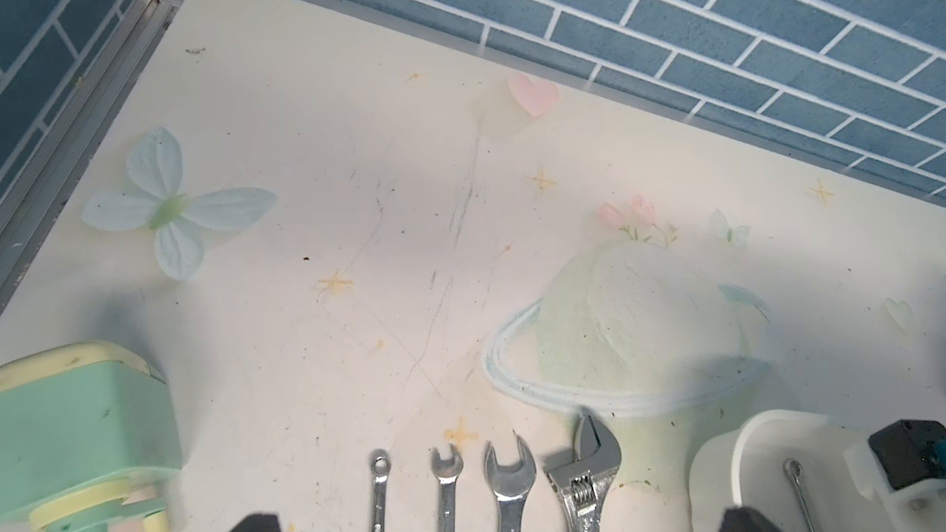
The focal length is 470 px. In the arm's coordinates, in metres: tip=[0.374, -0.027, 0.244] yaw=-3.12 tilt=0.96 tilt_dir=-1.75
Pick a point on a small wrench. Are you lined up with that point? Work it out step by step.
Small wrench: pixel (380, 463)
Going straight down, the gripper lands at: (397, 504)
Offset right in the image: about -0.013 m
Offset up in the image: about 0.022 m
Image right, in the arm's axes = (cos(yaw), sin(yaw)) = (cos(-3.12), sin(-3.12)) = (-1.000, -0.022)
Image up, in the arm's axes = (-sin(yaw), cos(yaw)) = (0.022, -1.000)
Move = offset right * image right + offset up * image up = -0.013 * (-1.000, -0.022) + 0.022 * (0.022, -1.000) = (0.013, -0.022) m
Goal = tip + move = (0.374, -0.027) + (0.013, -0.022) = (0.387, -0.049) m
Distance to move = sqrt(0.013^2 + (-0.022)^2) = 0.026 m
Lined up (within 0.02 m)? 0.026 >= 0.02, so no
